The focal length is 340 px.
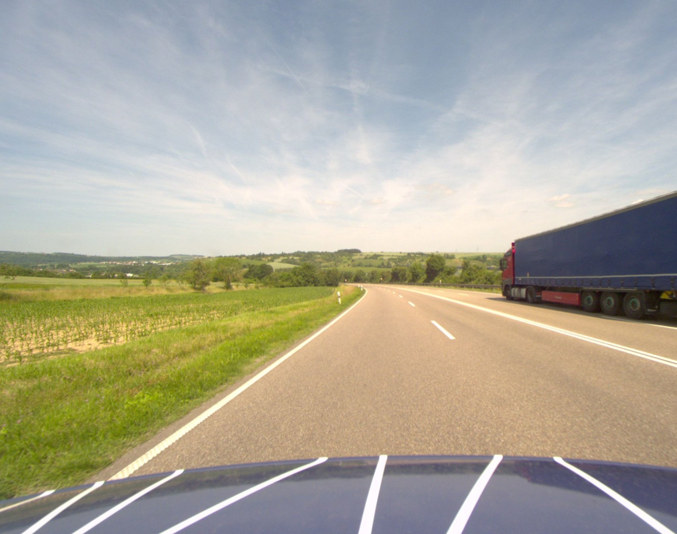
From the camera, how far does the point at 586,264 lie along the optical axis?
13129 millimetres

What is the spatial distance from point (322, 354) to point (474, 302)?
17.1 meters

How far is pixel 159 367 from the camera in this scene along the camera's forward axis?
7519mm

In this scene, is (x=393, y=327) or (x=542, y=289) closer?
(x=393, y=327)

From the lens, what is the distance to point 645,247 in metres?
9.93

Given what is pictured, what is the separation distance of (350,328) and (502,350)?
19.9ft

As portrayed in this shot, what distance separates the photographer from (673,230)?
887 cm

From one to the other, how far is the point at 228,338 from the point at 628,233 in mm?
13826

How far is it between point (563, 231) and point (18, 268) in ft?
161

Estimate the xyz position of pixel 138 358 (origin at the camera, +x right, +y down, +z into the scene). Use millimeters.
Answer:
(-4435, 2097, 8289)

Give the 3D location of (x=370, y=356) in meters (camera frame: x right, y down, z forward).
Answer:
(0.75, 2.01, 7.43)

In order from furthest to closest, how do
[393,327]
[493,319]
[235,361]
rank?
[493,319], [393,327], [235,361]

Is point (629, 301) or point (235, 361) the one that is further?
point (629, 301)

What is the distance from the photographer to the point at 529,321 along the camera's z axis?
38.2 feet

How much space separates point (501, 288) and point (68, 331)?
37.2 meters

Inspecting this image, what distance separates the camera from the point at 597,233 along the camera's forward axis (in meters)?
12.4

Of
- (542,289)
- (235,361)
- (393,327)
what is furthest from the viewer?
(542,289)

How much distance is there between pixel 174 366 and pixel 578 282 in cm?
1535

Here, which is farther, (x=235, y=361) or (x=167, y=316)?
(x=167, y=316)

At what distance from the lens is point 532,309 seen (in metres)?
15.7

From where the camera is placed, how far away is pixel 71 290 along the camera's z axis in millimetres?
51009

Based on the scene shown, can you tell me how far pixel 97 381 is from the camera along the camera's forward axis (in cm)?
651

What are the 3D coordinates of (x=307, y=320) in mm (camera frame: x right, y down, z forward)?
(-1196, 2262, 14384)
